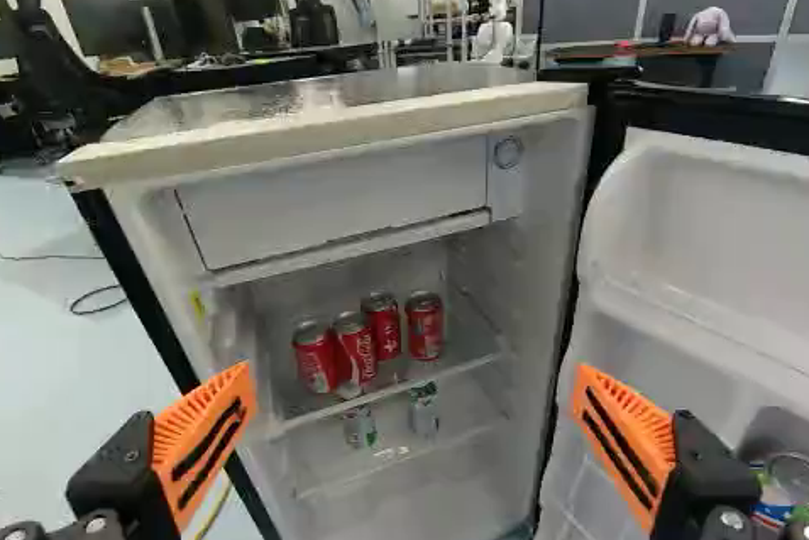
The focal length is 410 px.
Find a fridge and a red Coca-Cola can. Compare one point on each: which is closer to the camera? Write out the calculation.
Fridge: at (723, 249), depth ~ 32.6 cm
Red Coca-Cola can: at (381, 305), depth ~ 62.0 cm
Comparison: 32.6 < 62.0
Closer to the camera: fridge
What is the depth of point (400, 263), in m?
0.82
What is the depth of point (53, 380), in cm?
130.0
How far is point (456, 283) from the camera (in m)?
0.83
